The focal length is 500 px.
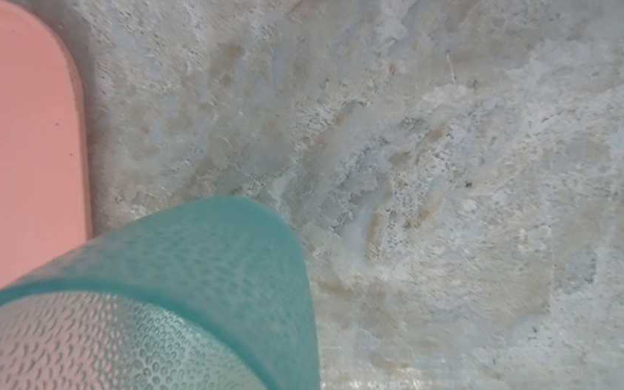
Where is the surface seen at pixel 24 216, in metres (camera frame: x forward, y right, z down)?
(0.209, -0.120, 0.008)

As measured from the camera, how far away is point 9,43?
7.74 inches

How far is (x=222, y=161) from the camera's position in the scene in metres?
0.21

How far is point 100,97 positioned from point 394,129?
120mm

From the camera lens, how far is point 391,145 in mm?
206

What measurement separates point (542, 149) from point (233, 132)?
127 millimetres

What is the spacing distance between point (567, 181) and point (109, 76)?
19.2cm

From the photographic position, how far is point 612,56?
19.9 cm

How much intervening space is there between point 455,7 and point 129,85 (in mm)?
134

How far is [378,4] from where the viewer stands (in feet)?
0.65

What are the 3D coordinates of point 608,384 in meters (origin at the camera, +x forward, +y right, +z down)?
(0.223, 0.131, 0.078)

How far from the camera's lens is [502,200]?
20.9 cm

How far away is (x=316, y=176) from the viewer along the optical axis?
0.21m

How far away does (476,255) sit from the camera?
21.4 cm

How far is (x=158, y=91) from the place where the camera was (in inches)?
8.01

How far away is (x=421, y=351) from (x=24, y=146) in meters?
0.18

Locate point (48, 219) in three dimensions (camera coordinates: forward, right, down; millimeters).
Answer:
(209, -110, 9)

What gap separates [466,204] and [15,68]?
0.19 meters
